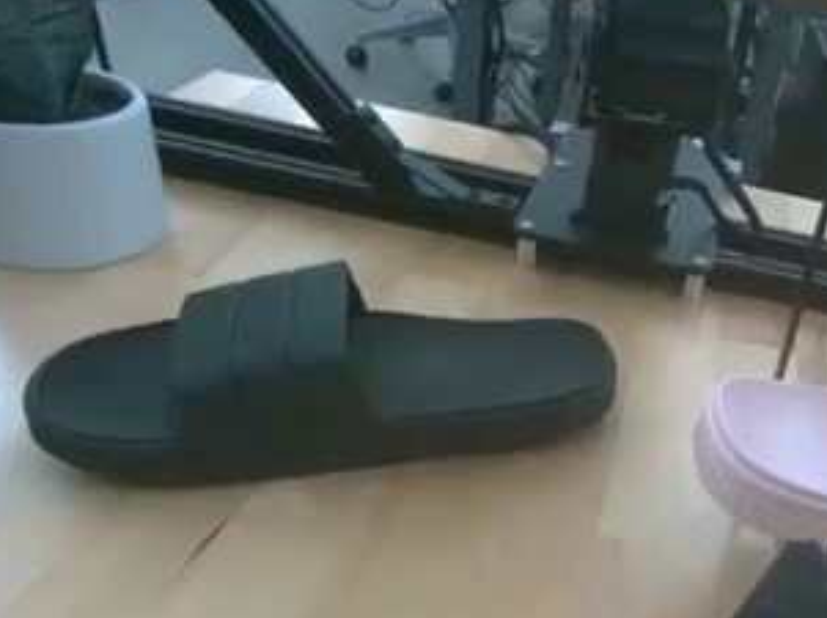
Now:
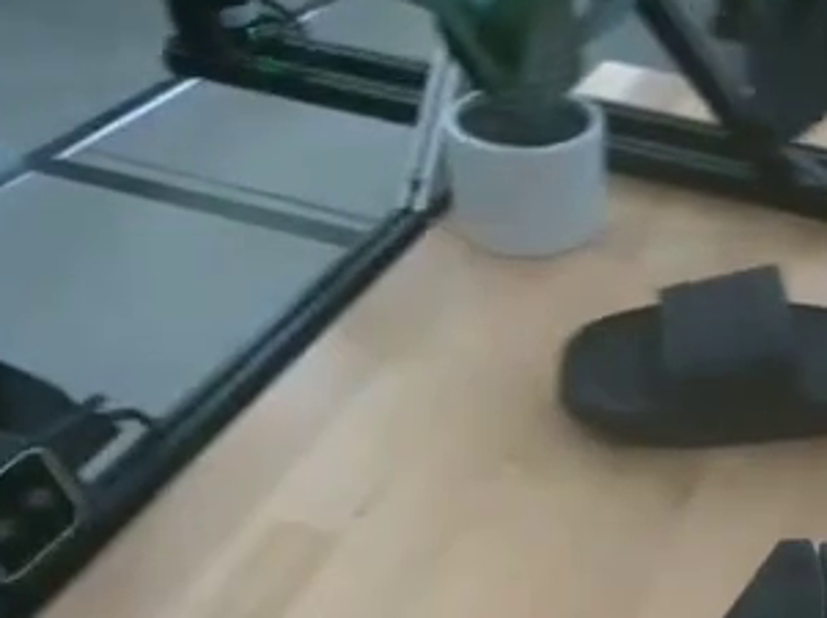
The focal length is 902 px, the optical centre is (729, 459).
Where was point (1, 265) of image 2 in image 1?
out of view
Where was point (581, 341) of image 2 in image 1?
[66, 356]
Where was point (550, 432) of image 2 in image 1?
[26, 476]
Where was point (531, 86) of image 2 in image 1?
[8, 39]
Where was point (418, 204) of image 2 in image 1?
out of view
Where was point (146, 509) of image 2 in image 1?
out of view
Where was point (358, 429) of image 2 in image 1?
out of view
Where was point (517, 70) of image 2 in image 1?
out of view
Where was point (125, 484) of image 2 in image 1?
out of view
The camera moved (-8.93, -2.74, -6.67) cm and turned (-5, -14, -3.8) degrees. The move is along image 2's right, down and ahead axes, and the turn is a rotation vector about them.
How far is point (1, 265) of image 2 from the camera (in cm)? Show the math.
Same point in image 1: out of view, so can't triangulate
Depth ≈ 177.0 cm
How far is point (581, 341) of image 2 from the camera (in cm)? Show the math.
Same point in image 1: (66, 356)
Lens distortion: too large to triangulate
Depth ≈ 47.3 cm
